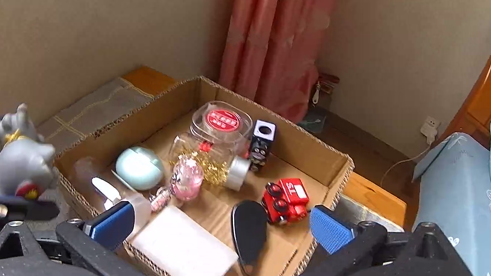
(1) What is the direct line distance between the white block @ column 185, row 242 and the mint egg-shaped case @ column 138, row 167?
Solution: about 0.109 m
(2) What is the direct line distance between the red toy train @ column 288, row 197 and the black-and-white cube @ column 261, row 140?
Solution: about 0.079 m
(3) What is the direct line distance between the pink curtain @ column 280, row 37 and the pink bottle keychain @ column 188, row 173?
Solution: about 0.553 m
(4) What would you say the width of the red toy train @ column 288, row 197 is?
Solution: about 0.054 m
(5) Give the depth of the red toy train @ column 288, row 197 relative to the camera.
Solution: about 0.302 m
